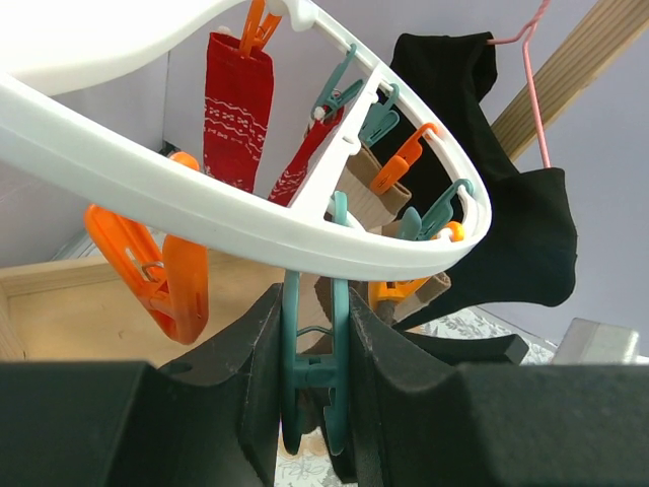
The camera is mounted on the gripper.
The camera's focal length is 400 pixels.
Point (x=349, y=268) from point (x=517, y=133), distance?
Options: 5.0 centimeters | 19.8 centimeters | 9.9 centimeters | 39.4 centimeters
39.4 centimeters
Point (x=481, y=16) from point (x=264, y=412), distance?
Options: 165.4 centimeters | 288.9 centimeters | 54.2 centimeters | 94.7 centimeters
54.2 centimeters
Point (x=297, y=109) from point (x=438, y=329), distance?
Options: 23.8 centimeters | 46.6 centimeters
46.6 centimeters
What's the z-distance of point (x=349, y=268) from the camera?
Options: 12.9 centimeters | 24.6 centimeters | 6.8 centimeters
12.9 centimeters
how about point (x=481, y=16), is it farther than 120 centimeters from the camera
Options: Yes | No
No
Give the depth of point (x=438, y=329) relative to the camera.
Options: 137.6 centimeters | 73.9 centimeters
73.9 centimeters
